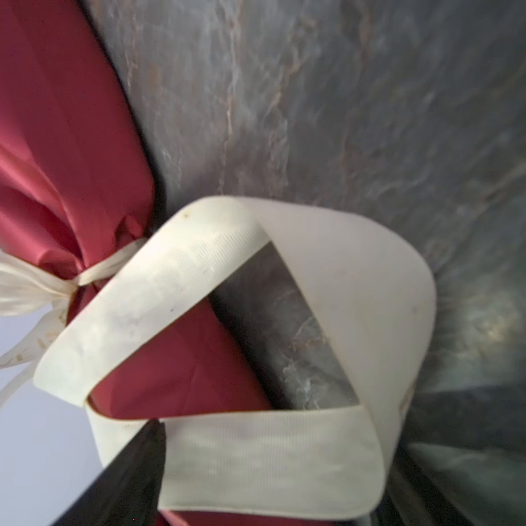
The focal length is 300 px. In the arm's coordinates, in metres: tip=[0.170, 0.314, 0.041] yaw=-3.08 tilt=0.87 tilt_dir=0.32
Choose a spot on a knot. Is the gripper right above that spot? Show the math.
Knot: at (23, 287)
Going straight down, the gripper lands at: (316, 375)
Offset right in the image ≈ -0.100 m
Offset up in the image ≈ 0.013 m
Image right, in the arm's axes = (cos(yaw), sin(yaw)) = (cos(-3.08), sin(-3.08)) = (-0.998, -0.062)
Image up, in the arm's axes = (-sin(yaw), cos(yaw)) = (0.062, -0.998)
Move = offset right · image right + offset up · image up = -0.100 · (-0.998, -0.062) + 0.013 · (0.062, -0.998) = (0.101, -0.007) m
Target = tip + move = (0.170, 0.314) + (0.101, -0.007) = (0.271, 0.307) m
Distance to move = √(0.101² + (-0.007)²) = 0.101 m
Lined up (within 0.02 m)? 0.101 ≥ 0.02, so no
